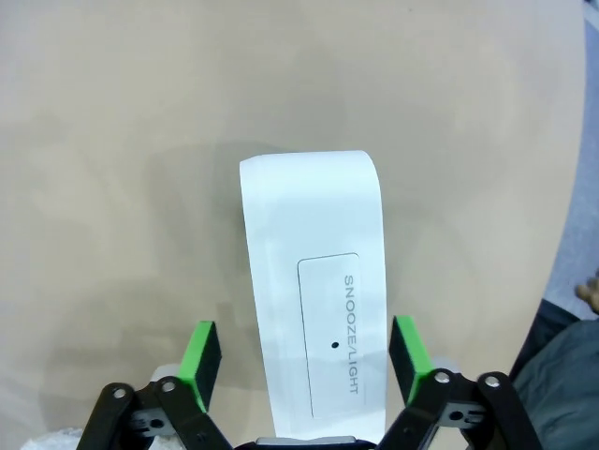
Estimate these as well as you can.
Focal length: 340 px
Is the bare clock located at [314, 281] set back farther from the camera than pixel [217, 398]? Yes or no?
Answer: No.
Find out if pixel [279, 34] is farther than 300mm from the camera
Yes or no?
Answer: No.
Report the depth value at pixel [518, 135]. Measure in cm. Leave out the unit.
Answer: 18.6
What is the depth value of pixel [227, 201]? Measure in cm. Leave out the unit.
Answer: 17.8
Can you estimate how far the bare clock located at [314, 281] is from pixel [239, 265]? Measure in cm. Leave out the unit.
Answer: 7.9
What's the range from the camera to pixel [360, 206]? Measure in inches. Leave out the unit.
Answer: 4.4
